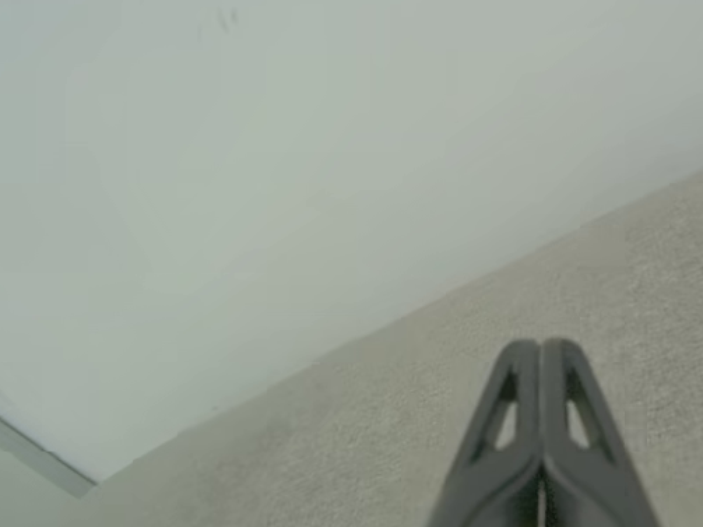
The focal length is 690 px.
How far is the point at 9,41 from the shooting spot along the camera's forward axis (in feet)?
2.388

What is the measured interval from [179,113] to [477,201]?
288 millimetres

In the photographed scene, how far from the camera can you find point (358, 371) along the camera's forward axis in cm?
51.5

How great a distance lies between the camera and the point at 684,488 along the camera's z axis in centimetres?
22.5

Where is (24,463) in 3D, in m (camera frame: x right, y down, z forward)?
(-0.440, 0.278, 1.053)

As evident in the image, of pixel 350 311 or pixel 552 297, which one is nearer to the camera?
pixel 552 297

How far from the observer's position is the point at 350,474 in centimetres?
39.6

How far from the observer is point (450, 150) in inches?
25.34

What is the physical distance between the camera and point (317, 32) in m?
0.629

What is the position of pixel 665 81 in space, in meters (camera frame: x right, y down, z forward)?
(0.262, -0.157, 0.550)

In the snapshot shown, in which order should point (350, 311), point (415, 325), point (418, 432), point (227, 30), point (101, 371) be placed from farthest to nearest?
point (101, 371), point (350, 311), point (227, 30), point (415, 325), point (418, 432)

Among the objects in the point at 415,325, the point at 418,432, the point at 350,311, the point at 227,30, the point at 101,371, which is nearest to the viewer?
the point at 418,432

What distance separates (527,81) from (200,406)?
0.592 metres

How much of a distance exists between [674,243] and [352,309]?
459 mm

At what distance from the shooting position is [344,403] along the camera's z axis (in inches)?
19.00

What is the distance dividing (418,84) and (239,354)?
0.408 meters

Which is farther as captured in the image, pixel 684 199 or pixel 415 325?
pixel 415 325

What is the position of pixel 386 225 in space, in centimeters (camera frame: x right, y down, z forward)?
(3.6, -3.8, 70.7)

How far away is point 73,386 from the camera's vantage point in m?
0.983

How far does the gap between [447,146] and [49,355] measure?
0.597m

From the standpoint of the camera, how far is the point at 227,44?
0.661 meters

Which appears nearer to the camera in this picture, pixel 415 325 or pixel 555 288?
pixel 555 288

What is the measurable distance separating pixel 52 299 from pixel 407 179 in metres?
0.469
